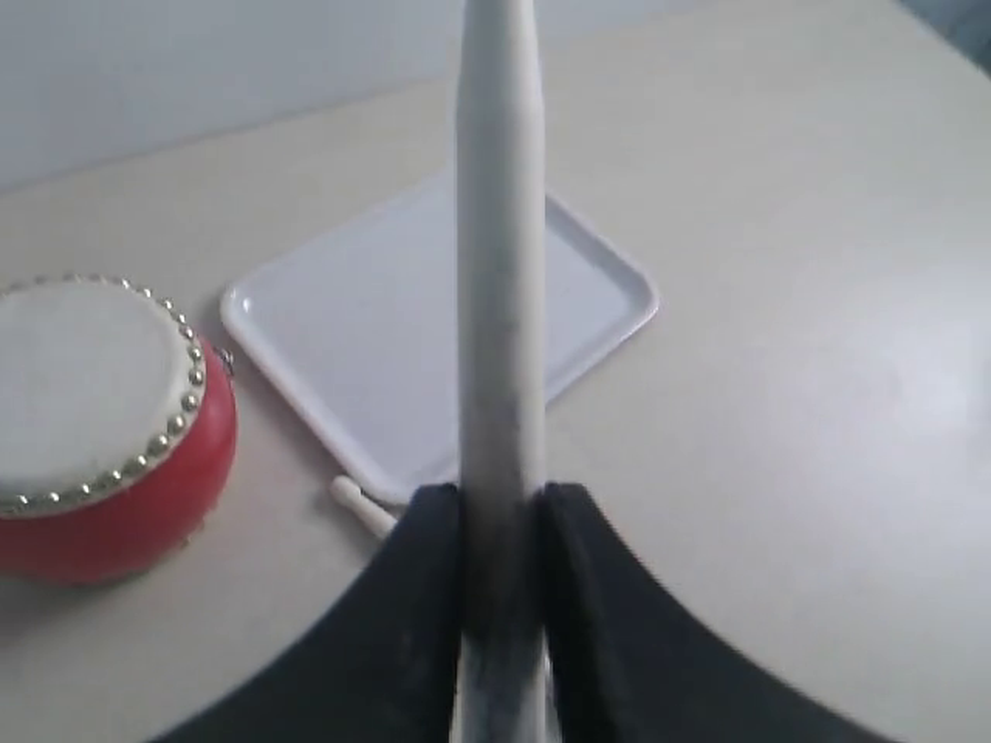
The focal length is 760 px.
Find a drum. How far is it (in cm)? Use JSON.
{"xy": [118, 418], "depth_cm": 33.4}
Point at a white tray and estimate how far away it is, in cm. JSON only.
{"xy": [346, 321], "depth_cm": 50.7}
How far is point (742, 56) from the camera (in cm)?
75.8
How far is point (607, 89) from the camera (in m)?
0.70
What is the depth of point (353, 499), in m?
0.43
